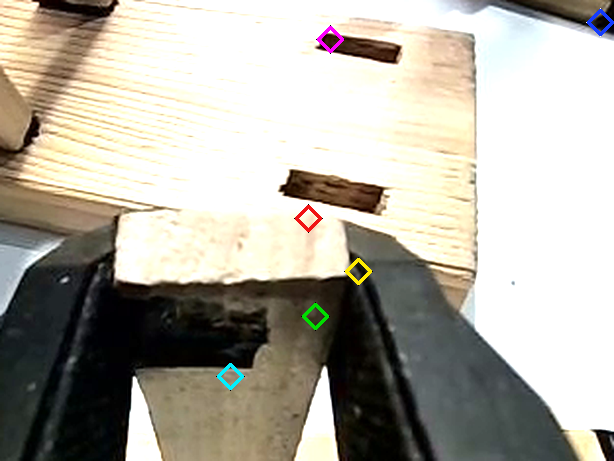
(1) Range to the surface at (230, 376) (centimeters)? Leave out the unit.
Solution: 8.9
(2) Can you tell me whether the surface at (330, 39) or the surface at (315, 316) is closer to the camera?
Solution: surface at (315, 316)
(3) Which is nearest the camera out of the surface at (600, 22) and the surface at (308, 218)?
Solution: surface at (308, 218)
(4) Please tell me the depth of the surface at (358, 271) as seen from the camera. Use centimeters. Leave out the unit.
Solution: 7.7
